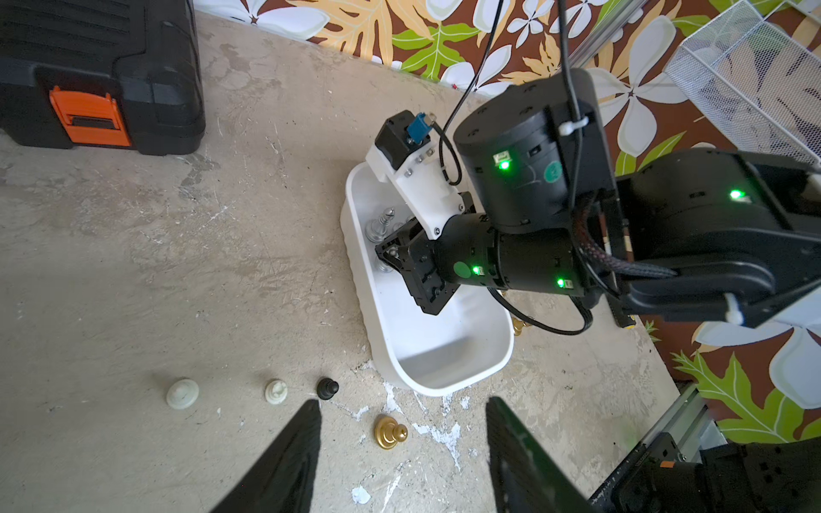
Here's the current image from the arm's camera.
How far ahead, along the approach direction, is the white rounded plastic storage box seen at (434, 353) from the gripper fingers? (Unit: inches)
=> 7.5 inches.
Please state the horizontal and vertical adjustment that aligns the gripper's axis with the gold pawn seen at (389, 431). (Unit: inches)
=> Left: 0.7 inches; down: 6.9 inches.
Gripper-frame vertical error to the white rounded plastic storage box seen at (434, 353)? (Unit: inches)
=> Down: 6.5 inches.
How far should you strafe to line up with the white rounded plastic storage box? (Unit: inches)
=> Right: 1.3 inches.
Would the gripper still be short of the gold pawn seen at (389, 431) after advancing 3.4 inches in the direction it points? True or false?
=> True.
